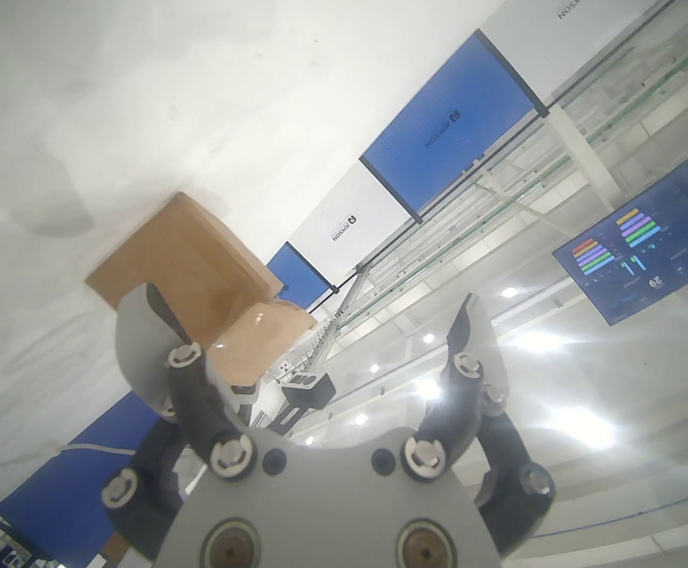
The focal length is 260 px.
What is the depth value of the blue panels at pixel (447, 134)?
2.53 m
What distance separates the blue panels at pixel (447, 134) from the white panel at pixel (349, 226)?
1.40 m
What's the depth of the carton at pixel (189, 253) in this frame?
0.15 m
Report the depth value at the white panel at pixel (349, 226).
3.18 m
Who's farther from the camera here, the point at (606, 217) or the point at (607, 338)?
the point at (607, 338)
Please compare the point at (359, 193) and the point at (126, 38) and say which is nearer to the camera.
the point at (126, 38)
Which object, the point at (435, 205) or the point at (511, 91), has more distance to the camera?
the point at (435, 205)
